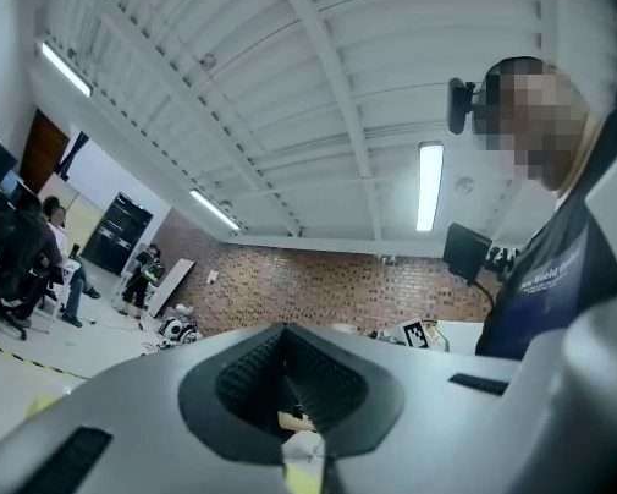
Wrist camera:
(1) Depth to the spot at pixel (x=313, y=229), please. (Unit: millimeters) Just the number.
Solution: 3508
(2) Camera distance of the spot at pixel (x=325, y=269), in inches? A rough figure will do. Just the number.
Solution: 118
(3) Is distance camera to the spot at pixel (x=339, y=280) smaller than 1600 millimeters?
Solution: no
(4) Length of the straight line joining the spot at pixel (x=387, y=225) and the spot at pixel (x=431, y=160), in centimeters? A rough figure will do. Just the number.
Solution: 165
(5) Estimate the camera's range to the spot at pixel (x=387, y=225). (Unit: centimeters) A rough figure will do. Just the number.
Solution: 281
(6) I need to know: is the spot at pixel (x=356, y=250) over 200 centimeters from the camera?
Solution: yes
